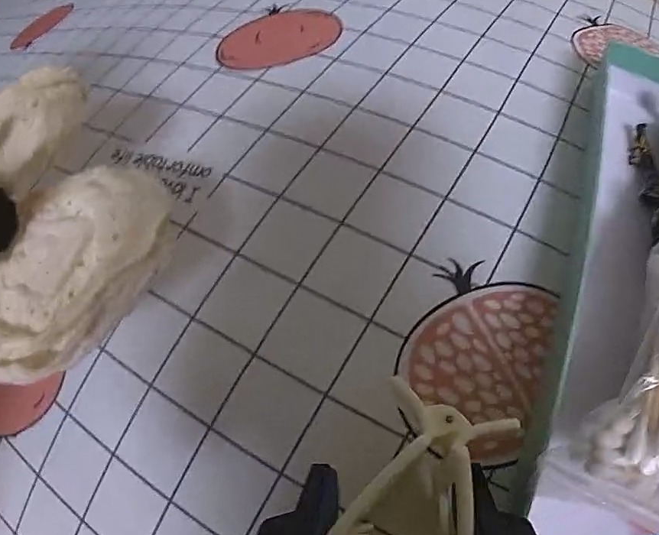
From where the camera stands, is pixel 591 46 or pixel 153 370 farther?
pixel 591 46

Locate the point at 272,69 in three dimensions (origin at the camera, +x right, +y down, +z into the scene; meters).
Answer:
(-0.032, -0.106, 0.234)

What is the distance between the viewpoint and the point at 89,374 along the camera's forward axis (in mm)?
165

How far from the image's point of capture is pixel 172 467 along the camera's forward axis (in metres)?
0.144

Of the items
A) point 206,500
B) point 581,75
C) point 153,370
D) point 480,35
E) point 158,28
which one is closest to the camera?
point 206,500

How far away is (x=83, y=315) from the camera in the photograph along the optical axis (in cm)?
10.6

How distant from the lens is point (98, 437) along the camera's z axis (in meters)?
0.152

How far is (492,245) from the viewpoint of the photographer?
166mm

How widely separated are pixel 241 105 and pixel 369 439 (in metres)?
0.168

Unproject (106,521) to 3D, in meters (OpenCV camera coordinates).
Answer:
(-0.083, 0.085, 0.137)

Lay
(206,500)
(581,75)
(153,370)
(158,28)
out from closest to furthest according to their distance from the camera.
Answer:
1. (206,500)
2. (153,370)
3. (581,75)
4. (158,28)

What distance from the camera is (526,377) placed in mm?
141

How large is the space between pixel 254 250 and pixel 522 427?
0.115 meters

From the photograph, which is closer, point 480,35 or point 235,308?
point 235,308

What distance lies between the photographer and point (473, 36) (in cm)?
23.1

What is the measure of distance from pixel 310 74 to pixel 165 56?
10.4 cm

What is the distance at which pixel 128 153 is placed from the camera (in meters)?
0.221

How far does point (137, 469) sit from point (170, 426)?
0.020 metres

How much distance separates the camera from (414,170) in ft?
0.614

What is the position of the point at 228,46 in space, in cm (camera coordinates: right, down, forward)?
(-6.2, -13.2, 25.3)

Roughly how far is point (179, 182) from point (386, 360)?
0.123m

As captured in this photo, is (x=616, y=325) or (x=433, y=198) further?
(x=433, y=198)

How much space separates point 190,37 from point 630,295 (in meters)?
0.280
